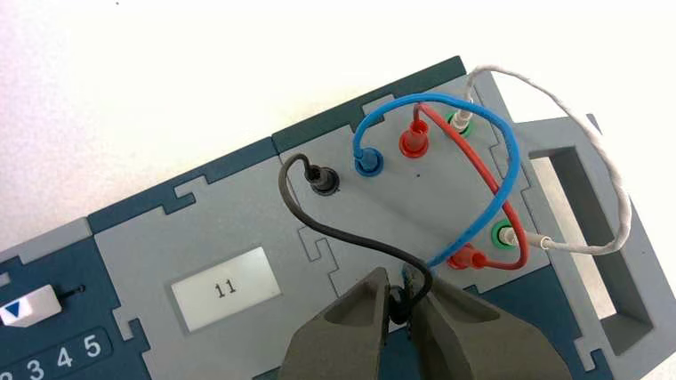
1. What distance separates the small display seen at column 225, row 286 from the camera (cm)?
Approximately 18.5 centimetres.
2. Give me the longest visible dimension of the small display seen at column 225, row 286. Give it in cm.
It measures roughly 5.0 centimetres.
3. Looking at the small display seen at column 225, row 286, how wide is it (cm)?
Close to 2.6 centimetres.
